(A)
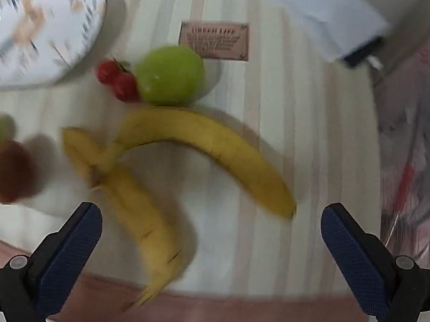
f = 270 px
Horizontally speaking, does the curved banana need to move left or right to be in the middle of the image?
Right
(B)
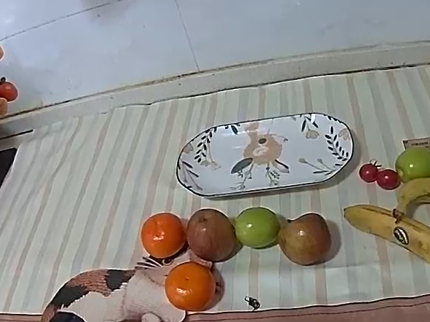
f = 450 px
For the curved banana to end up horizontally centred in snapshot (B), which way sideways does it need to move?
Left
